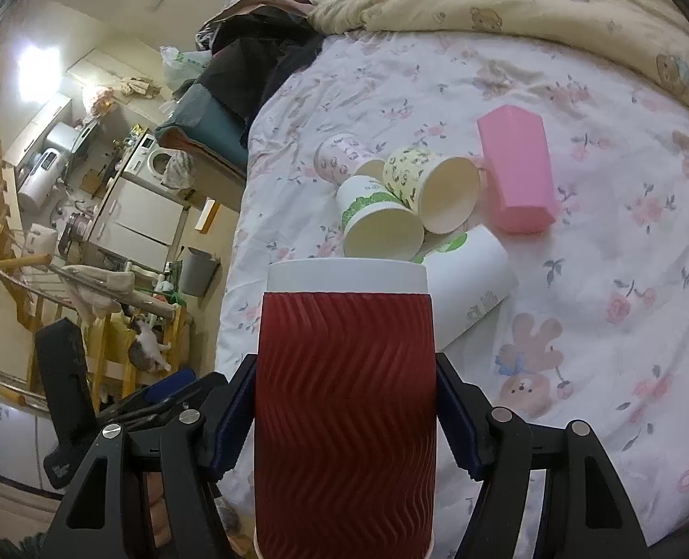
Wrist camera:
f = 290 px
[request] How much distance separates the camera from the pink-patterned cup at (340, 158)?
[reply] Looks like 11.5 inches.
[request] If you measured from the camera, would the red ribbed paper cup at (345, 408) or the pink box at (515, 172) be closer?
[reply] That would be the red ribbed paper cup.
[request] Say the depth of the yellow-patterned cup at (432, 187).
[reply] It's about 8.3 inches away.
[request] What distance is there between the red ribbed paper cup at (345, 408) and the yellow-patterned cup at (432, 187)?
[reply] My estimate is 7.3 inches.
[request] Between the surface at (505, 376) and the surface at (199, 320), how much farther out is the latter?
[reply] 54.1 inches more distance.
[request] What is the range offset of the surface at (182, 204) behind the surface at (295, 423)?
[reply] The surface at (182, 204) sits 95.3 inches further back.
[request] For this photo, is the surface at (362, 97) or the surface at (234, 385) closer to the camera?
[reply] The surface at (234, 385), by the look of it.
